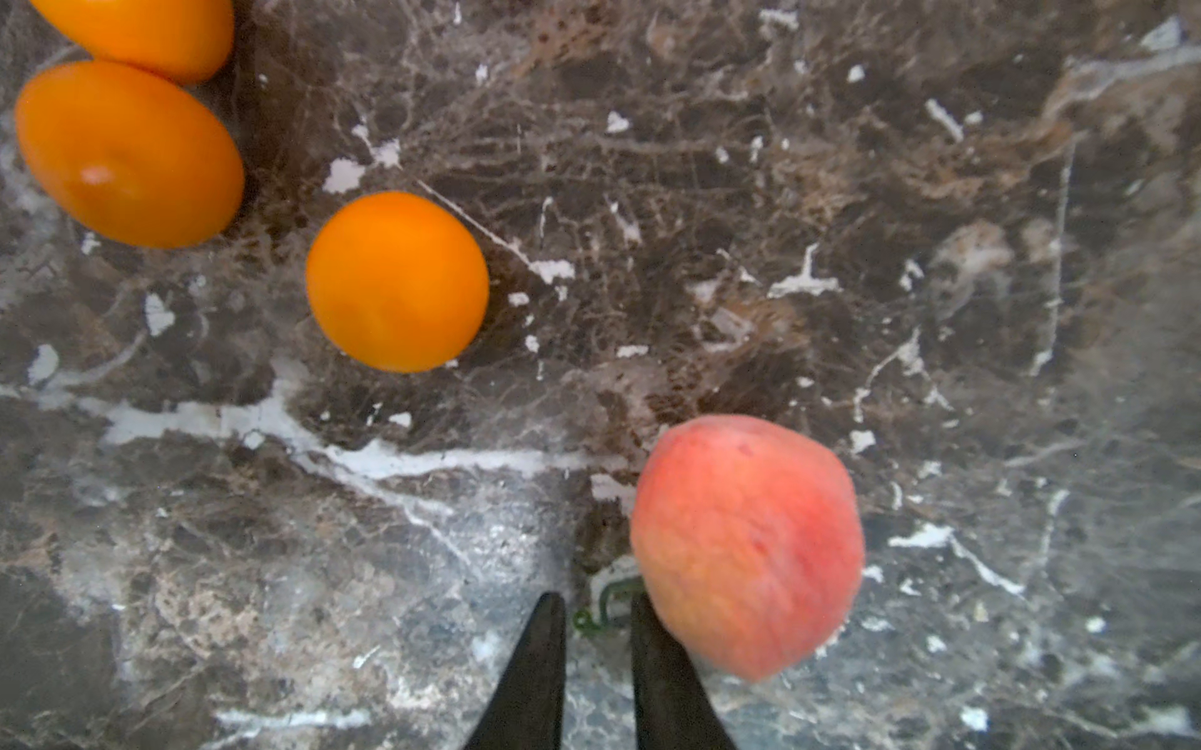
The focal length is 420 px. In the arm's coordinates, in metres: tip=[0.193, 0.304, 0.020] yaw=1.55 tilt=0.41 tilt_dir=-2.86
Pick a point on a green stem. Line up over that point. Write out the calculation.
Green stem: pixel (601, 613)
Where the gripper would land: (606, 585)
Error right in the picture: about -0.001 m
Error up in the picture: about -0.007 m
Picture right, in the arm's axes = (cos(yaw), sin(yaw)) = (cos(1.55), sin(1.55)) = (0.021, 1.000)
Picture up, in the arm's axes = (-sin(yaw), cos(yaw)) = (-1.000, 0.021)
Move = error right * picture right + error up * picture up = -0.001 * (0.021, 1.000) + (-0.007) * (-1.000, 0.021) = (0.007, -0.001) m
Goal = tip + move = (0.193, 0.304) + (0.007, -0.001) = (0.200, 0.303) m
Length of the move = sqrt(0.007^2 + (-0.001)^2) = 0.007 m
Lined up before the move (within 0.02 m)? 0.007 < 0.02, so yes
